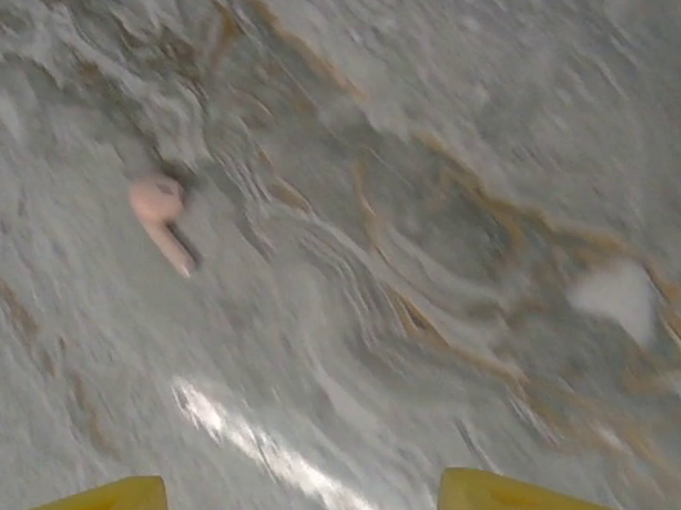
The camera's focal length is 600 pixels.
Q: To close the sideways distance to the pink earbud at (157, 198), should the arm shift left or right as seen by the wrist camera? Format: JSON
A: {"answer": "left"}
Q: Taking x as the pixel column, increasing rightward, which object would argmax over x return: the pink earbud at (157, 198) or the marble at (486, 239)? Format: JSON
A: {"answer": "the marble"}
